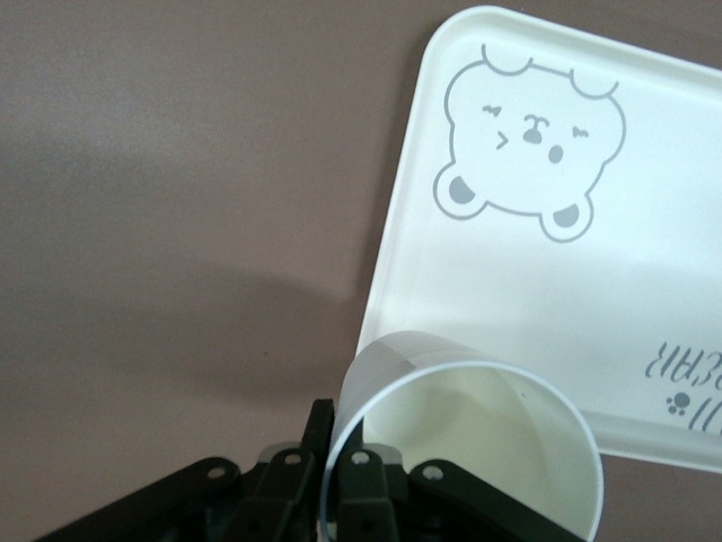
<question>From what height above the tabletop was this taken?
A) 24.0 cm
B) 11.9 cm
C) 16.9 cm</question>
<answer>A) 24.0 cm</answer>
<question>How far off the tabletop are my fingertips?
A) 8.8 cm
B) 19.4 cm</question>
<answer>A) 8.8 cm</answer>
